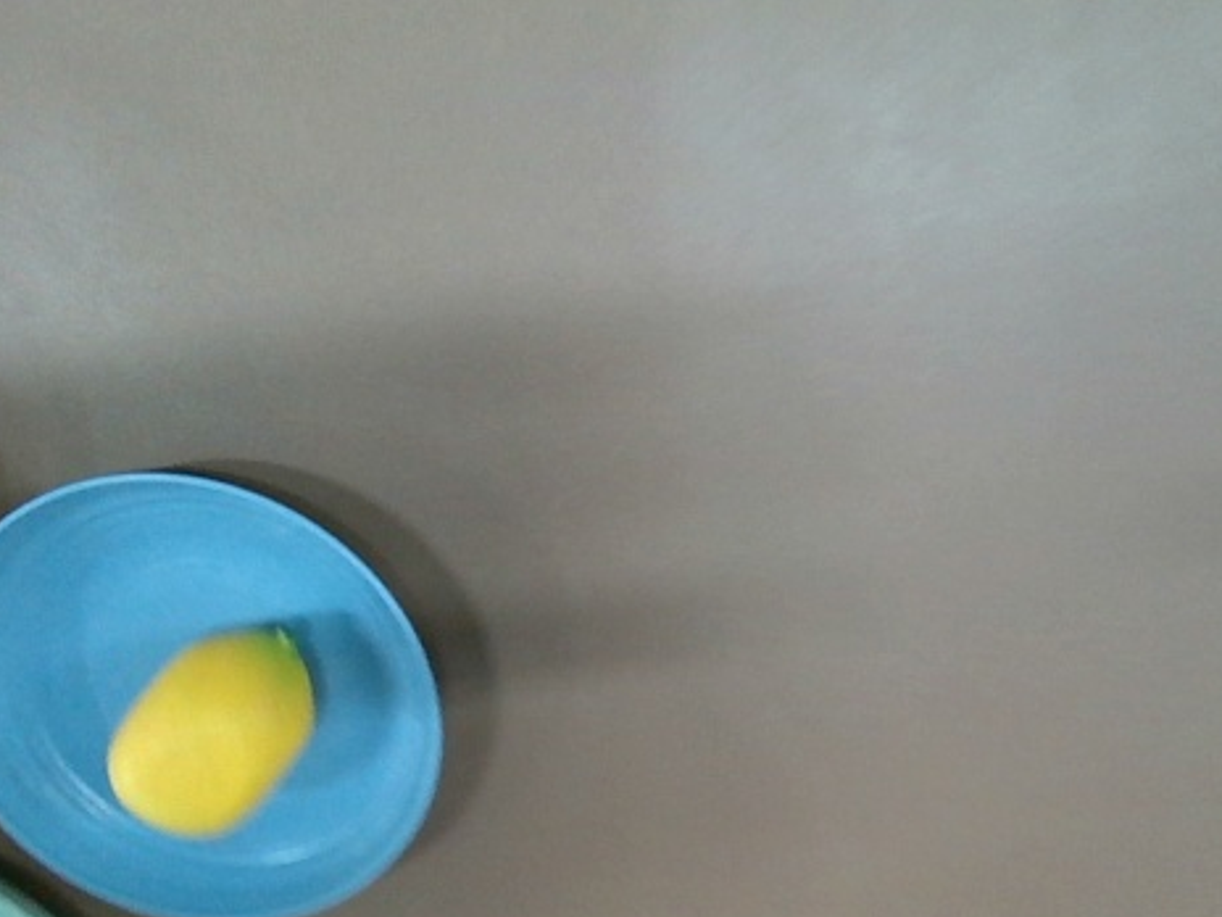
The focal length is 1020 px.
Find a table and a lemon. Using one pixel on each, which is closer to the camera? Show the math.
Table: at (1002, 504), depth ≈ 41.9 cm
Lemon: at (214, 733), depth ≈ 38.1 cm
Compare the depths: 38.1 < 41.9
Closer to the camera: lemon
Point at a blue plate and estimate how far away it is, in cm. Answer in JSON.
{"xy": [56, 583], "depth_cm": 40.9}
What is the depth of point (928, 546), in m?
0.42
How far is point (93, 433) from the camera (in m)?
0.40
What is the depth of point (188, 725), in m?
0.38
